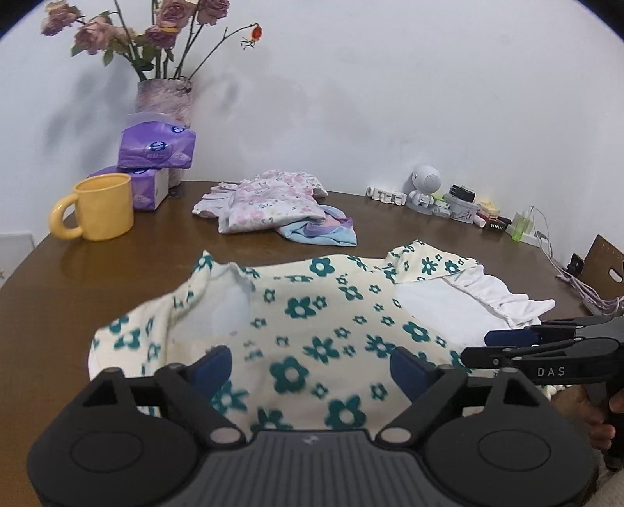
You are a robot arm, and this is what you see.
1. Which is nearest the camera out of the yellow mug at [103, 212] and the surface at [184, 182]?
The yellow mug at [103, 212] is nearer.
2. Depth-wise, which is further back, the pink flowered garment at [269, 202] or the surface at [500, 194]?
Looks like the surface at [500, 194].
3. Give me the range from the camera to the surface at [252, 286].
Its depth is about 28.5 centimetres.
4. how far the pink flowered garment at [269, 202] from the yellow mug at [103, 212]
approx 24.8 centimetres
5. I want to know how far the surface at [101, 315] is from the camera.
It's 22.7 centimetres away.
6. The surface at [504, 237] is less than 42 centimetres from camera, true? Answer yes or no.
No
